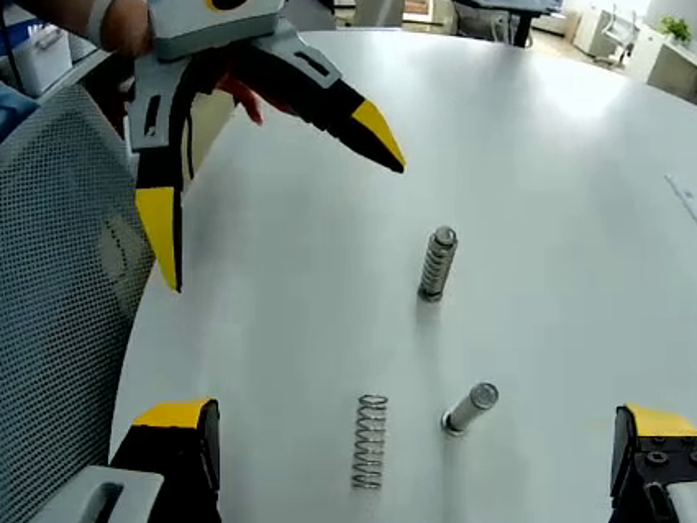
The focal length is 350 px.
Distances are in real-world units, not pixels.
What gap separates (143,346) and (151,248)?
11.3 centimetres

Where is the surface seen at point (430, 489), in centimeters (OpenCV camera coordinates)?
(3.8, 12.1, 15.1)

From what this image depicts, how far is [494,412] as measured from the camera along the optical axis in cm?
17.4

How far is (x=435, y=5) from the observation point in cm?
278.0

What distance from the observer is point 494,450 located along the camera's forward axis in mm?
161

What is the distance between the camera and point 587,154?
0.33 metres

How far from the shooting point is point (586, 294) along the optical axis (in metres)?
0.22

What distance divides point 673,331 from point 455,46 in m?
0.60

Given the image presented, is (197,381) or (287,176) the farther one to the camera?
(287,176)

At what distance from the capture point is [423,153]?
322 mm

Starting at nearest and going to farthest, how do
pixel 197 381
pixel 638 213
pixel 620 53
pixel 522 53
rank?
pixel 197 381 < pixel 638 213 < pixel 522 53 < pixel 620 53

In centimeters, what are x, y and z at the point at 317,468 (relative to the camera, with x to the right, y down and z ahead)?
(-2.1, 11.0, 16.2)

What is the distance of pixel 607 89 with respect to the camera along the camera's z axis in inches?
19.03

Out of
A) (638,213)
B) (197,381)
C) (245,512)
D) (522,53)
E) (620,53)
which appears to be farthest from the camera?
(620,53)

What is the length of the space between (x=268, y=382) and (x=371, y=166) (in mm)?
207

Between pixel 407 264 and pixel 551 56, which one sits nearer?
pixel 407 264

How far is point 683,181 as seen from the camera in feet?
1.01

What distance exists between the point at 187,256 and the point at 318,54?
0.17m

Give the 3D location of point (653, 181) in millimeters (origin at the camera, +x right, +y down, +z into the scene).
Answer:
(379, -100, 304)

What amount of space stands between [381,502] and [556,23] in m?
4.85

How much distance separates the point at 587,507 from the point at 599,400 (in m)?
0.07

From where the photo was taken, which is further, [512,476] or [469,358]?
[469,358]

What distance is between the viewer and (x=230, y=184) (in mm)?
300
